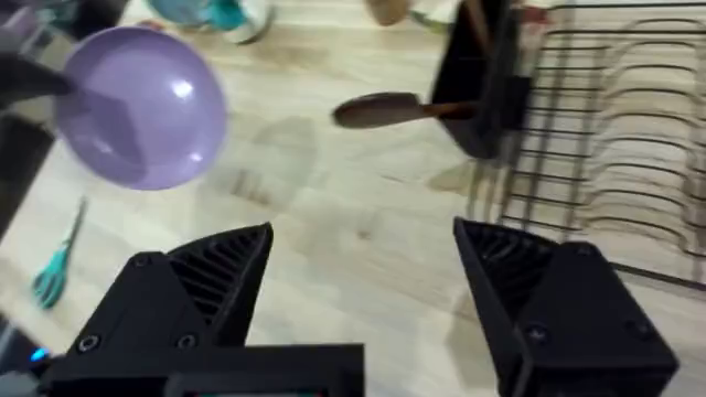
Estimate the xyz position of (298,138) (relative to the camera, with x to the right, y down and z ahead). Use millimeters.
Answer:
(-92, -84, 624)

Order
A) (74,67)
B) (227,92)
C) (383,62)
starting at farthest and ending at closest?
1. (227,92)
2. (383,62)
3. (74,67)

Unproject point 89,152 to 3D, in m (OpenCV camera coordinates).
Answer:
(-0.293, -0.044, 0.441)

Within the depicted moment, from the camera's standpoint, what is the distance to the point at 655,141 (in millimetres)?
425

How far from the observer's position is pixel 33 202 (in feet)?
2.810

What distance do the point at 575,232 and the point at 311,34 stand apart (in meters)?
0.512

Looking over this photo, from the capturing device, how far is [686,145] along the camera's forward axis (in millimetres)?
413

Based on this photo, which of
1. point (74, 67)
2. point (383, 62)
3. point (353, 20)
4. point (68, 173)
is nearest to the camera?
point (74, 67)

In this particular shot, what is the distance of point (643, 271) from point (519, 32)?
28.3 centimetres

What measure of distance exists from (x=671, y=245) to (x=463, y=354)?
230 millimetres

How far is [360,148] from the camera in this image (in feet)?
1.878

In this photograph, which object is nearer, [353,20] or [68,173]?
[353,20]

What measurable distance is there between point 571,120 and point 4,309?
1.031 metres

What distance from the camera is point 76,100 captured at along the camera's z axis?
1.425 feet

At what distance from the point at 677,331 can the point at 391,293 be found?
27.9 cm

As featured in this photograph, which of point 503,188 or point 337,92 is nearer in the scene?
point 503,188

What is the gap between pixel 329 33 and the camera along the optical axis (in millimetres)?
673

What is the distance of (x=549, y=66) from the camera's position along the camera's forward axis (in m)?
0.498

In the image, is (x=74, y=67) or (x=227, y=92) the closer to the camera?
(x=74, y=67)

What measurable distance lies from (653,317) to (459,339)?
18.3 centimetres

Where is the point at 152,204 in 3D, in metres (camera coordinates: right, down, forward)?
(-0.359, 0.021, 0.706)

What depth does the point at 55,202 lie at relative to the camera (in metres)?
0.824

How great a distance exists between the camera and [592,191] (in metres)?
0.433
